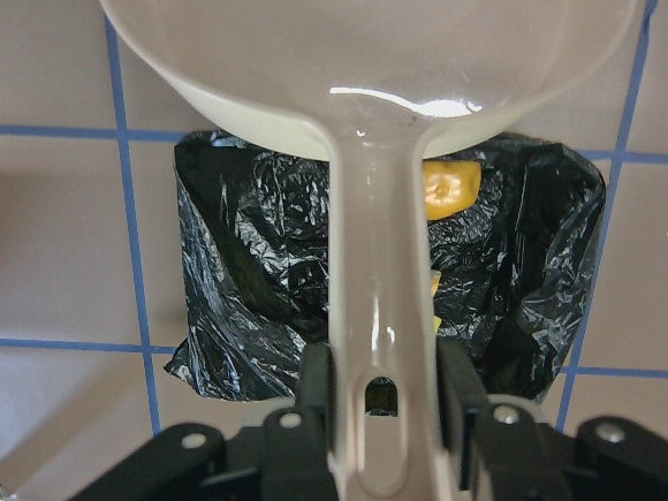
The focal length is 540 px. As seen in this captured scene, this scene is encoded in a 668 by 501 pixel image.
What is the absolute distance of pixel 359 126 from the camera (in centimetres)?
18.1

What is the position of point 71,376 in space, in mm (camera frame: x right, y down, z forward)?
(-303, 145, 630)

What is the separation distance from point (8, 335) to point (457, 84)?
23.28 inches

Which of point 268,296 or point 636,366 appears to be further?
point 636,366

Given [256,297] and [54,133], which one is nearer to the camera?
[256,297]

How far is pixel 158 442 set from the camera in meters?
0.102

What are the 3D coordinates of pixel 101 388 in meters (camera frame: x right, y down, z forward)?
(-0.270, 0.161, 0.635)

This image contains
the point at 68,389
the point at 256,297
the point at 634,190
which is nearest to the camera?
the point at 256,297

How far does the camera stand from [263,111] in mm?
159

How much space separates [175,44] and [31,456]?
25.66 inches

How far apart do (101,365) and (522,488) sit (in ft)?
2.028

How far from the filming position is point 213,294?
0.477m

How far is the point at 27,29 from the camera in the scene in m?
0.488

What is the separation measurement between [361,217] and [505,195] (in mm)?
309

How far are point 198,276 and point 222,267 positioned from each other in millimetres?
24

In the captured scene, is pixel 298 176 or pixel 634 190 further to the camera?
pixel 634 190

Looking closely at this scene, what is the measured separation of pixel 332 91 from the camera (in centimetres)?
23.3

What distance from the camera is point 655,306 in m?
0.564

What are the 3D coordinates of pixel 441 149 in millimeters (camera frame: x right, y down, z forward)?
(37, -35, 183)

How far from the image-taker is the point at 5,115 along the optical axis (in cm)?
51.9

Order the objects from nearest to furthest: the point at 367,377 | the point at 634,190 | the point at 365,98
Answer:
the point at 367,377, the point at 365,98, the point at 634,190

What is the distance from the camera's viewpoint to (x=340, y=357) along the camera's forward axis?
0.149 m

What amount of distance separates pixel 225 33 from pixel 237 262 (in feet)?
0.906
